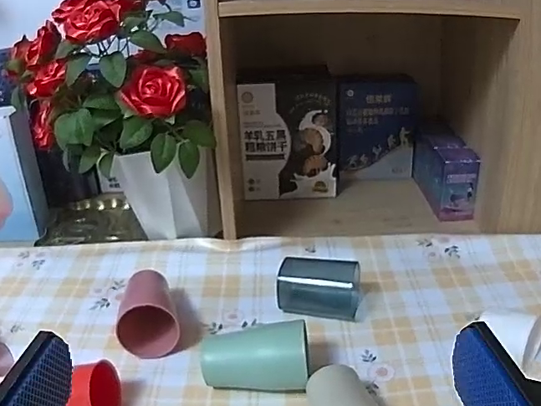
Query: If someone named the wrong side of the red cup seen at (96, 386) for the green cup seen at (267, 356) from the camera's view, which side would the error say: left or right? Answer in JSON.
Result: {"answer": "left"}
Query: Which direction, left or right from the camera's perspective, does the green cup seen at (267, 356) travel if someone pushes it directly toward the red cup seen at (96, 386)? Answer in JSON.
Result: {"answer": "left"}
